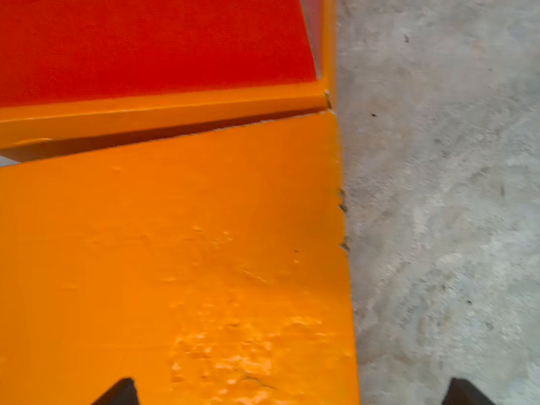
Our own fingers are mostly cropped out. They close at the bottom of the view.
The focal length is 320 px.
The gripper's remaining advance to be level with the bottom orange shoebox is 9 cm.
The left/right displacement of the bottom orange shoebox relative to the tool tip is 8 cm to the left.
